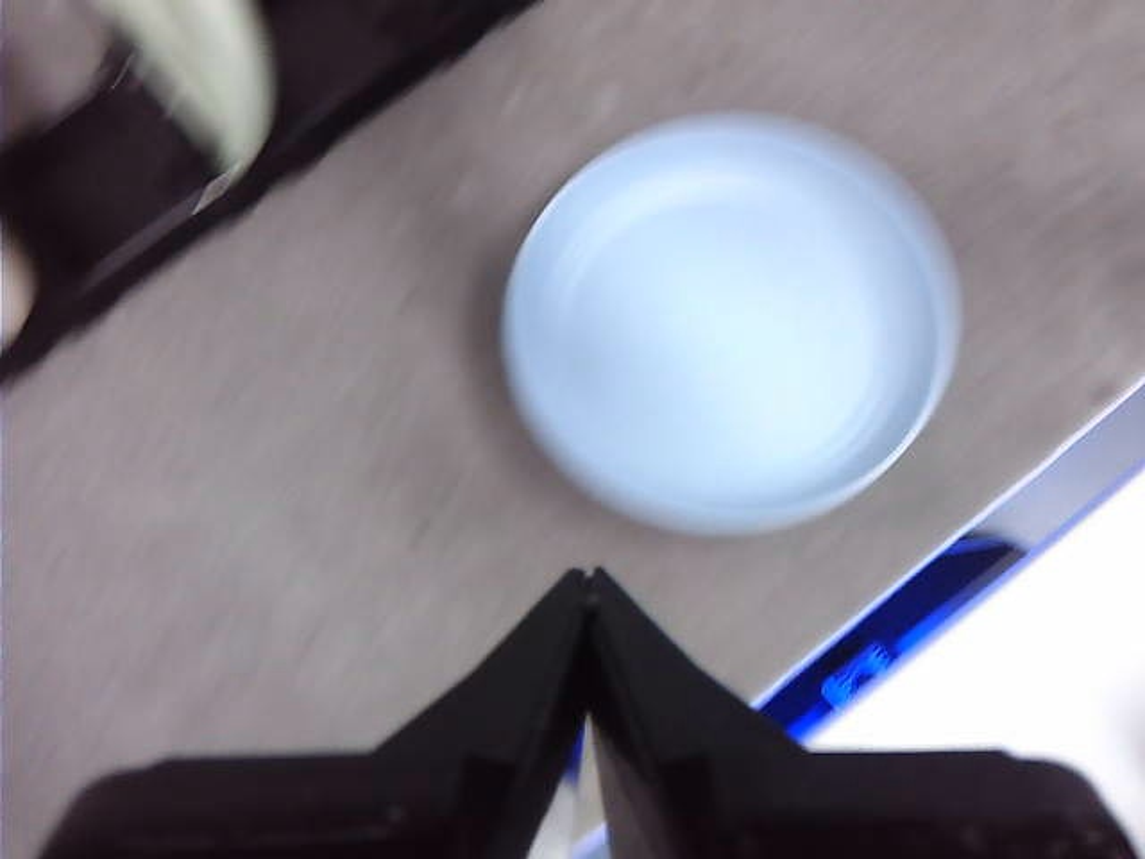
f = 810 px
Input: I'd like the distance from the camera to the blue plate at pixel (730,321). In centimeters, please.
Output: 38.7 centimeters
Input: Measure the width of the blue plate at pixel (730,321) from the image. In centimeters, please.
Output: 20.1 centimeters
